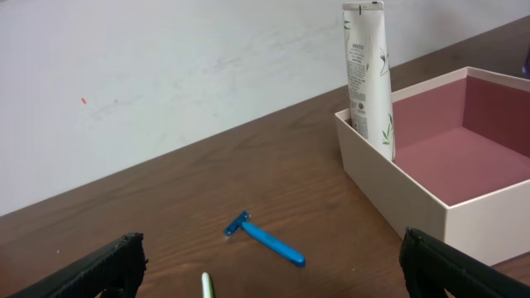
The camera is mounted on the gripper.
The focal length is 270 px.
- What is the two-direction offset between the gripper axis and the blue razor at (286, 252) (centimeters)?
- Right by 2.1 cm; down by 15.0 cm.
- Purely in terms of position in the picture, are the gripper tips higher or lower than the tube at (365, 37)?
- Lower.
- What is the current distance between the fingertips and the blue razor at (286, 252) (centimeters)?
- ~20.4 cm.
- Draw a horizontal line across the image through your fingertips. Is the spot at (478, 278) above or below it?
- Below.
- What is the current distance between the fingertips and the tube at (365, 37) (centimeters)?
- ~25.4 cm.
